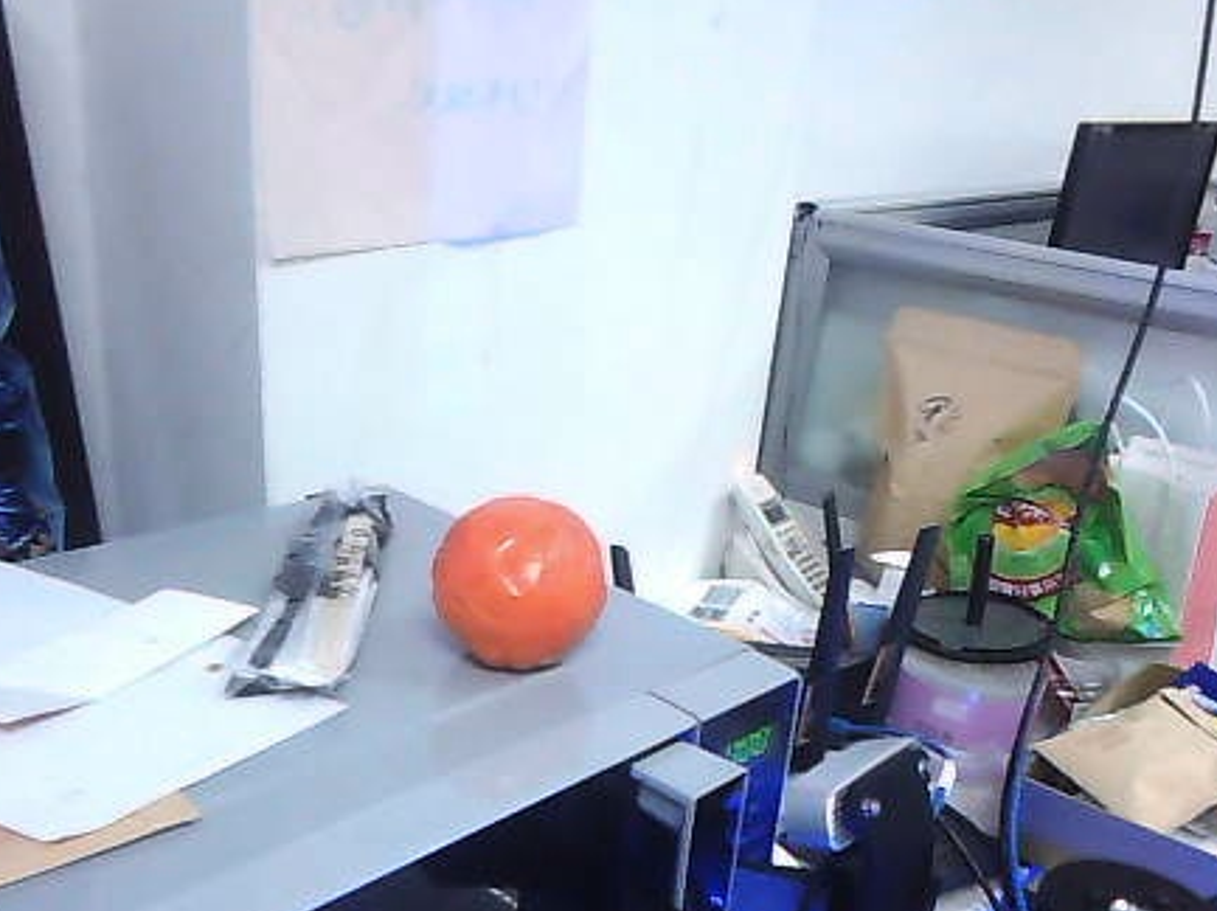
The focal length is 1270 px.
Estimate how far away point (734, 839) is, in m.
0.500
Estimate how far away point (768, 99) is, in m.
1.097
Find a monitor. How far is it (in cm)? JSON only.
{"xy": [1134, 189], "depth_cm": 162.7}
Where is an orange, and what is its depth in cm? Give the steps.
Position in the image: (521, 583)
Edges: (434, 583), (608, 583)
Size in pixels = 608 - 434 = 174 px
Physical size ≈ 7.5 cm
Depth = focal length · physical size / size in pixels = 1270 · 7.5 / 174 = 54.7 cm
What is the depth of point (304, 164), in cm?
78.1
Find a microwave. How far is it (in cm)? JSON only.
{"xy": [111, 898], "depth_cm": 40.0}
